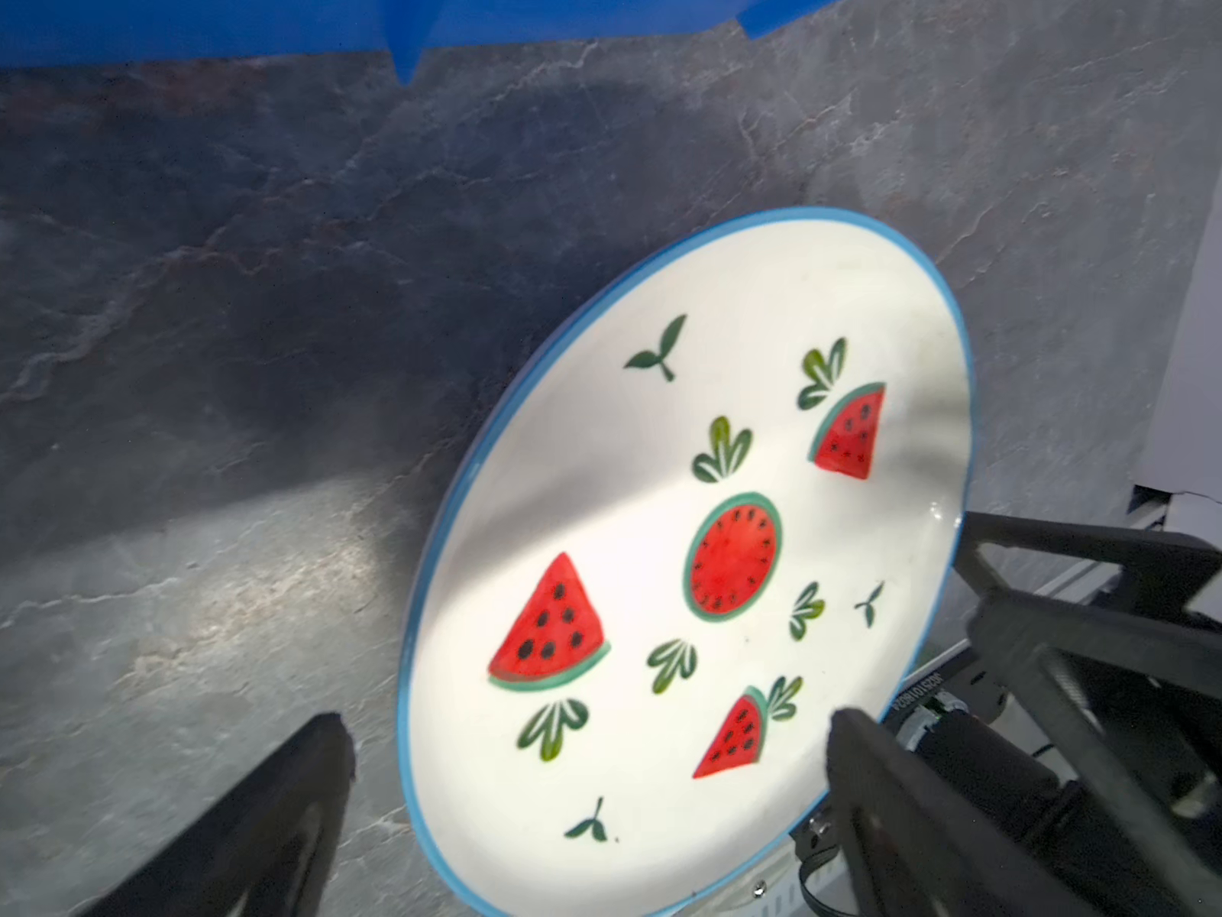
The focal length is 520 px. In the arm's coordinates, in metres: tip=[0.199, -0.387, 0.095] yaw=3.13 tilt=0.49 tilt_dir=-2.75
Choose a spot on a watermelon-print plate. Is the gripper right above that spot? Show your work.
Watermelon-print plate: at (669, 517)
Where the gripper would land: (495, 619)
Gap right in the image ≈ 0.059 m
Gap up in the image ≈ 0.013 m
Image right, in the arm's axes = (cos(yaw), sin(yaw)) = (cos(3.13), sin(3.13)) = (-1.000, 0.012)
Image up, in the arm's axes = (-sin(yaw), cos(yaw)) = (-0.012, -1.000)
Move = gap right * image right + gap up * image up = 0.059 * (-1.000, 0.012) + 0.013 * (-0.012, -1.000) = (-0.059, -0.012) m
Goal = tip + move = (0.199, -0.387) + (-0.059, -0.012) = (0.140, -0.399) m
Distance to move = sqrt((-0.059)^2 + (-0.012)^2) = 0.060 m
Lined up (within 0.02 m)? 0.060 >= 0.02, so no
